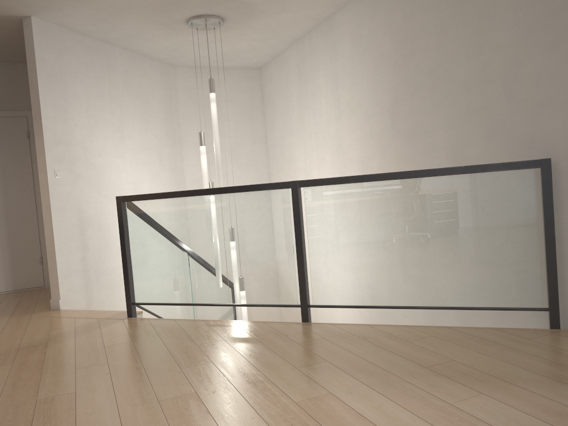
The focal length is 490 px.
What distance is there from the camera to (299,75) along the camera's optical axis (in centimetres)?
591

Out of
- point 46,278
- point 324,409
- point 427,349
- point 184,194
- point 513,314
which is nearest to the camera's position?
point 324,409

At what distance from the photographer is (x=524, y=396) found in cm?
206

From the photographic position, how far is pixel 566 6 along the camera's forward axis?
275 cm

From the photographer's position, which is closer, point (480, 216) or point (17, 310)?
point (480, 216)

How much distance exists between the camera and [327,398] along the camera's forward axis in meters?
2.20

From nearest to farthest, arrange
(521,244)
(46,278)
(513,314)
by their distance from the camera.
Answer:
(521,244) < (513,314) < (46,278)

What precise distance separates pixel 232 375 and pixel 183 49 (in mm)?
4380

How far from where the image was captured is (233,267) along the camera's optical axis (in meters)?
3.68

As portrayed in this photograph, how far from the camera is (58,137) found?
467cm

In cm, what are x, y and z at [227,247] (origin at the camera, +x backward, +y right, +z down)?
(-369, -42, 26)

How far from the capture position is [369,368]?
2511mm

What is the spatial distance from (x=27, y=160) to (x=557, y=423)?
19.4 ft

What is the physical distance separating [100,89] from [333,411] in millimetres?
4386

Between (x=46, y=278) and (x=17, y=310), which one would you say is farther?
(x=46, y=278)

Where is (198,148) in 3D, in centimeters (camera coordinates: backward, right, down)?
(-669, -117, -87)

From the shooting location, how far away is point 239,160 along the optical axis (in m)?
6.92

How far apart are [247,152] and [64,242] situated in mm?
3011

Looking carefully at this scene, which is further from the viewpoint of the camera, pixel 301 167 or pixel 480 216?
pixel 301 167

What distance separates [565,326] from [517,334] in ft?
1.13

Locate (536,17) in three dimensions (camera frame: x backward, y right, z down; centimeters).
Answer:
(-293, 150, -116)

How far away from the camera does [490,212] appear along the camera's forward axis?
3.00 meters

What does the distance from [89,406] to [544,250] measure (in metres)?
2.63
